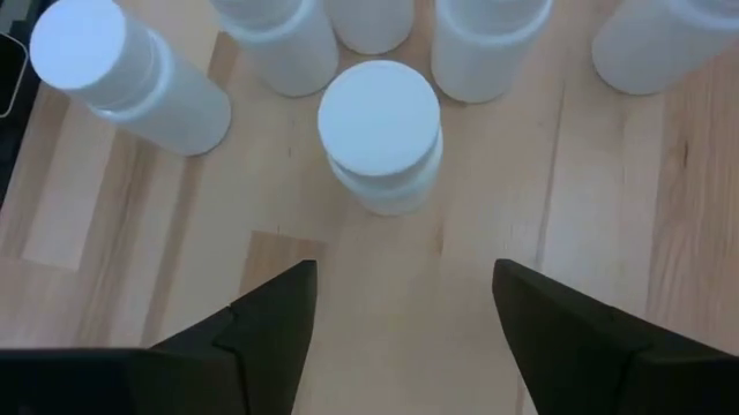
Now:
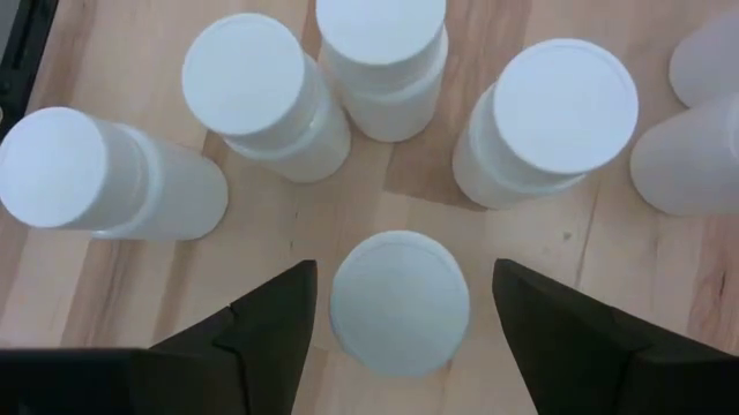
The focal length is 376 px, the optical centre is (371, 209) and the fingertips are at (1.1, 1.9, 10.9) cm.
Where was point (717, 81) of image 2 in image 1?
out of view
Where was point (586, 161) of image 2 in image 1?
out of view
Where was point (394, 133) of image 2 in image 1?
[376, 40]
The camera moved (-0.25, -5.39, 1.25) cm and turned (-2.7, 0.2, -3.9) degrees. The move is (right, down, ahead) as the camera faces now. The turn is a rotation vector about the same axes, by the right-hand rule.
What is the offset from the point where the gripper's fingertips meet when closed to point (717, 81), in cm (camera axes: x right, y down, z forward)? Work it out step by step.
In image 1: out of view, so can't triangulate
Depth ≈ 14.3 cm
Right of the camera ≈ 13.3 cm
Down from the camera ≈ -5.0 cm
Offset = (right, down, depth) - fingertips = (13.3, -5.0, 14.3) - (1.1, 1.9, 10.9) = (12.2, -6.9, 3.4) cm
If I closed now, would that point be between the fingertips? no
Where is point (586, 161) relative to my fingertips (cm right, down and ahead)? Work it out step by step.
In image 1: out of view, so can't triangulate
Depth ≈ 9.2 cm
Right of the camera = (x - centre x) · depth / focal length = (586 - 371) · 9.2 / 376 = 5.3 cm
Down from the camera = (y - centre y) · depth / focal length = (161 - 209) · 9.2 / 376 = -1.2 cm
Offset = (right, down, depth) - fingertips = (5.3, -1.2, 9.2) - (1.1, 1.9, 10.9) = (4.2, -3.1, -1.7) cm
If I closed now, would that point be between the fingertips? no
